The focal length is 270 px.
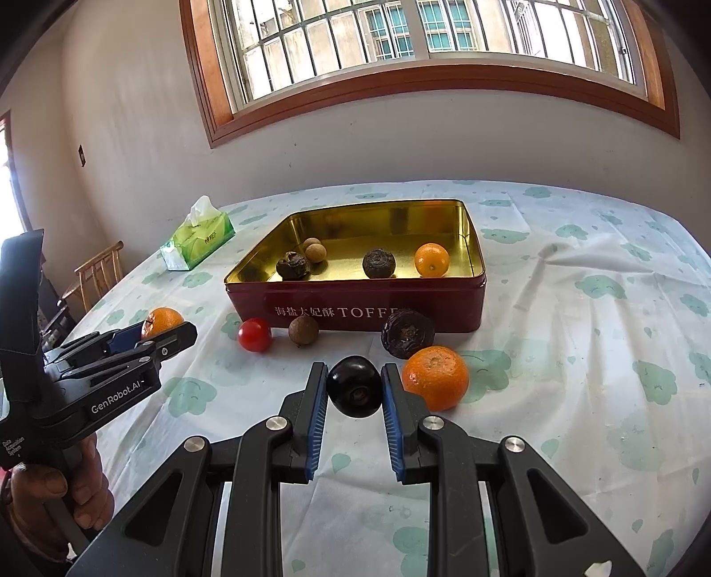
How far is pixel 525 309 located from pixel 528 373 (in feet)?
0.228

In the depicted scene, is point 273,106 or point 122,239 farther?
point 122,239

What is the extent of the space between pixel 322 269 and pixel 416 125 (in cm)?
50.7

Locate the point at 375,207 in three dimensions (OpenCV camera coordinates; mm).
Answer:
(28, -123, 340)

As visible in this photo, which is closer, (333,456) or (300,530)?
(300,530)

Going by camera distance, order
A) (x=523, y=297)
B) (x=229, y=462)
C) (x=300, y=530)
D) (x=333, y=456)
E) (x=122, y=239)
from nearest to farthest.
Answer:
(x=229, y=462)
(x=300, y=530)
(x=333, y=456)
(x=523, y=297)
(x=122, y=239)

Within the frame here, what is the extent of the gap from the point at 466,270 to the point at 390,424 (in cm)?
22.4

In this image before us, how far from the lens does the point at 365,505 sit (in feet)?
0.392

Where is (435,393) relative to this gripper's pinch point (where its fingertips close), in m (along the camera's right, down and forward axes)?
(0.045, 0.015, 0.014)

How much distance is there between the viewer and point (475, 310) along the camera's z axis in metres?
0.192

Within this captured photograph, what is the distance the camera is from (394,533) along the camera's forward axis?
4.06 inches

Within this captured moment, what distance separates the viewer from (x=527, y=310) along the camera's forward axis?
0.676 ft

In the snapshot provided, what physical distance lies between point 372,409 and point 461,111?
0.682m

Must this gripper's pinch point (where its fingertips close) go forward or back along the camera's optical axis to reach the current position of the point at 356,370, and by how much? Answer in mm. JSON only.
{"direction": "back", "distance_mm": 18}

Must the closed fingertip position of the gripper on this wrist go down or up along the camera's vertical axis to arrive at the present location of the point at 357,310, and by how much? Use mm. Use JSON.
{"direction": "up", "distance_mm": 30}

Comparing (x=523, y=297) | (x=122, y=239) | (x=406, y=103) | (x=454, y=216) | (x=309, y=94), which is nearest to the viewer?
(x=523, y=297)

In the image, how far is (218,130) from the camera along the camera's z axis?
0.747 m

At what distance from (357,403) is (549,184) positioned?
2.352 ft

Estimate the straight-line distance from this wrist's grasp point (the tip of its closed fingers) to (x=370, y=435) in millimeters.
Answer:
53

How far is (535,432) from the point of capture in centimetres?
12.6

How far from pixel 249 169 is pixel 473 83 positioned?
2.452 ft

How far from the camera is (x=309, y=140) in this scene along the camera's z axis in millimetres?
691

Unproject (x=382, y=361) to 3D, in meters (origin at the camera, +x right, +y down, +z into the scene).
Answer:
(0.021, 0.045, 0.200)

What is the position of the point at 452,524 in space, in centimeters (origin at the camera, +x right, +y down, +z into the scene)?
(2.0, 4.6, 4.0)

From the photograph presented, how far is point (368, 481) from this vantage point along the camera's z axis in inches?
5.16

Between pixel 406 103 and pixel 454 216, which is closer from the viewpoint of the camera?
pixel 454 216

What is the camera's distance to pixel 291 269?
306 mm
